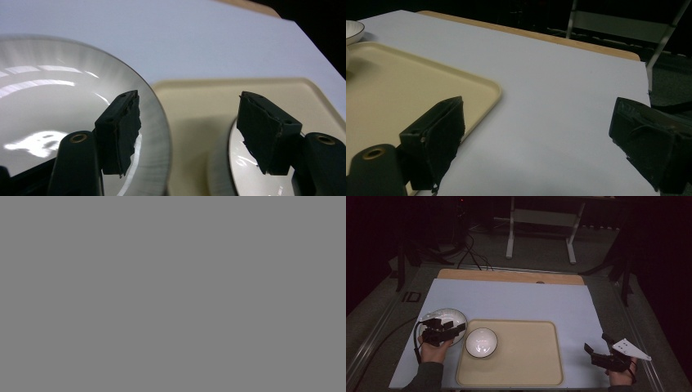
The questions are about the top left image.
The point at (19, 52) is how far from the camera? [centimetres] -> 15 centimetres
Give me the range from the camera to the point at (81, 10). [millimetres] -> 233 millimetres
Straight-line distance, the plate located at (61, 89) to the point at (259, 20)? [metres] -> 0.49 metres
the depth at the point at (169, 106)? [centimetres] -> 20 centimetres
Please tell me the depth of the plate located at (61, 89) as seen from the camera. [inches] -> 6 inches
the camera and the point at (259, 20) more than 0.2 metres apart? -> yes
